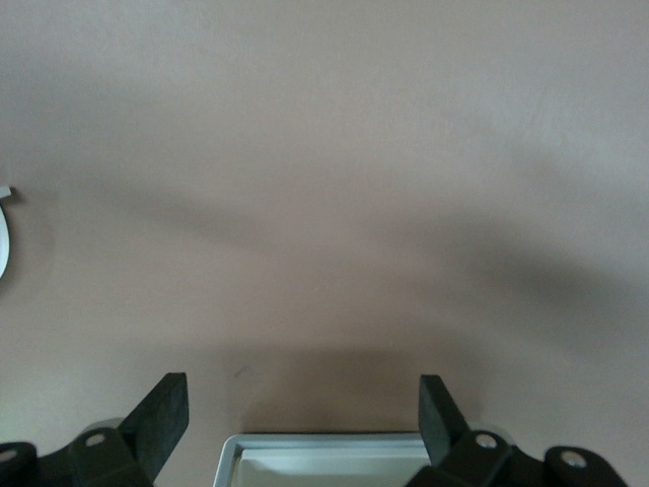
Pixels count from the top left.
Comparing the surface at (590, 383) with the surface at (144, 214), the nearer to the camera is the surface at (144, 214).
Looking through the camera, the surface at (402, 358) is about 16.1 inches away.
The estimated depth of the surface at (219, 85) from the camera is 12.7 inches.
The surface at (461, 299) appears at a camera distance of 15.3 inches.
